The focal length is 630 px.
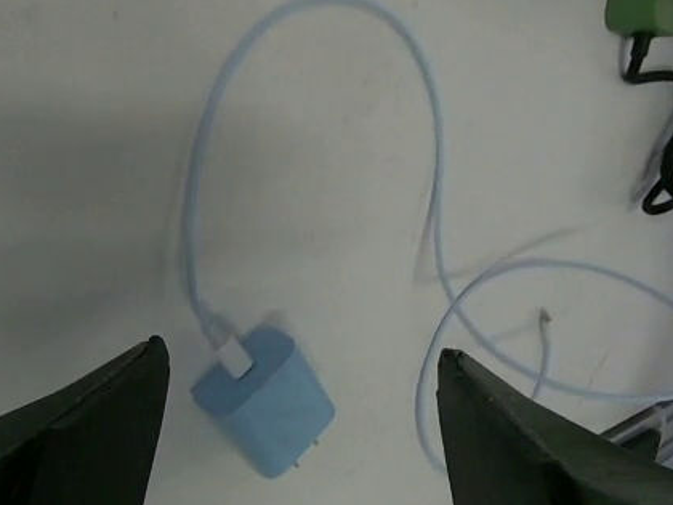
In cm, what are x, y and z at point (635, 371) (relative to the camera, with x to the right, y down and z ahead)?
(25.3, 10.0, 52.7)

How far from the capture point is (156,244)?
219 mm

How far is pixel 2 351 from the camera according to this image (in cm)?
19.1

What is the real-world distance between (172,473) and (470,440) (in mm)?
166

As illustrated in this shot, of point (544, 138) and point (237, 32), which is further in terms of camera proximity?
point (544, 138)

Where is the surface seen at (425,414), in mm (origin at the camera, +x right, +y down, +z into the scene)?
(49, 90, 344)

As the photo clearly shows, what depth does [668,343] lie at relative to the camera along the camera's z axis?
22.18 inches

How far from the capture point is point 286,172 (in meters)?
0.249

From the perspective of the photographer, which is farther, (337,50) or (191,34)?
(337,50)

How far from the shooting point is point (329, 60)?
0.825 ft

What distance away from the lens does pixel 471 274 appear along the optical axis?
13.55 inches

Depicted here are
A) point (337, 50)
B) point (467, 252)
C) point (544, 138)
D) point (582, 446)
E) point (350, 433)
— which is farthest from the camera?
point (544, 138)

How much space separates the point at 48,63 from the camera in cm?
18.4

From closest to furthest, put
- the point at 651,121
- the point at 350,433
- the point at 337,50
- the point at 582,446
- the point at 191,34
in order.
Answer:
the point at 582,446
the point at 191,34
the point at 337,50
the point at 350,433
the point at 651,121

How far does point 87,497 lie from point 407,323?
23.2 centimetres

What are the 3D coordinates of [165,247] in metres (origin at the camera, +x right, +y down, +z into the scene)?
(-0.060, -0.002, 0.221)

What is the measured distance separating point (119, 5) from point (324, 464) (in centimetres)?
21.6

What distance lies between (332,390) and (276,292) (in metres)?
0.063

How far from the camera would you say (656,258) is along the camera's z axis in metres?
0.501

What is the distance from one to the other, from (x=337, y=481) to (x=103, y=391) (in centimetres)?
22.4

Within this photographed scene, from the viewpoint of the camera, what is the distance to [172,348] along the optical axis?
23.1 centimetres

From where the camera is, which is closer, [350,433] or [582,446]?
[582,446]

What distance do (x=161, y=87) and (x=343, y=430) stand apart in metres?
0.181
